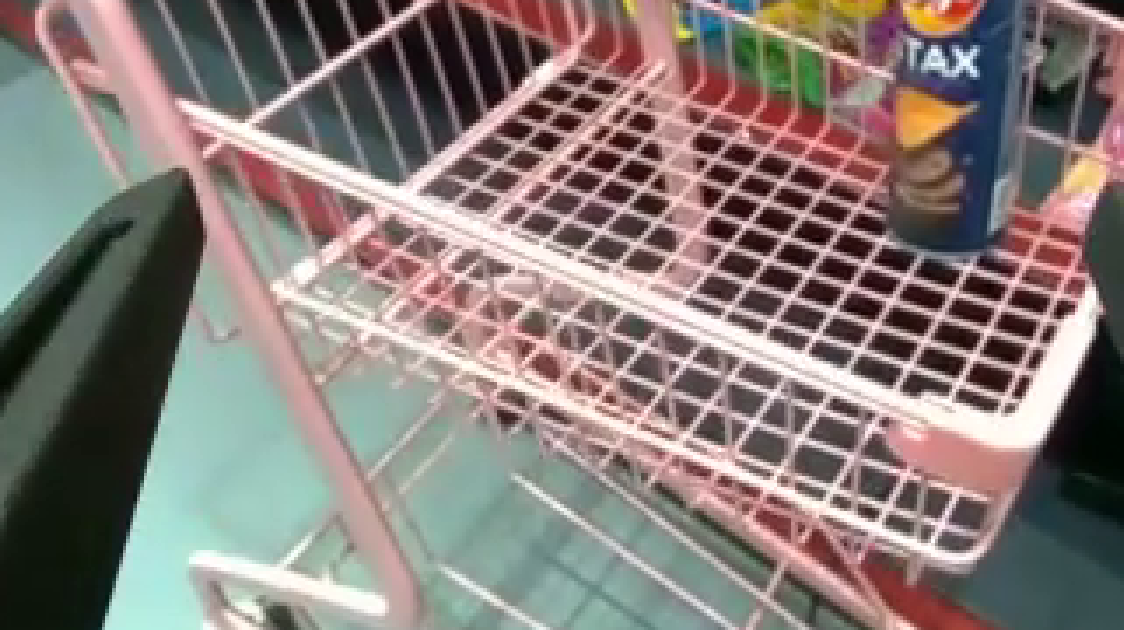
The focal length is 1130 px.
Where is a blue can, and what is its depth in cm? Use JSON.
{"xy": [961, 47], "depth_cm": 54.0}
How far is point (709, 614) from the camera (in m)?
1.095
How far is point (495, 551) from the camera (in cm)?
116.9
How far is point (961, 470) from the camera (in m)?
0.393
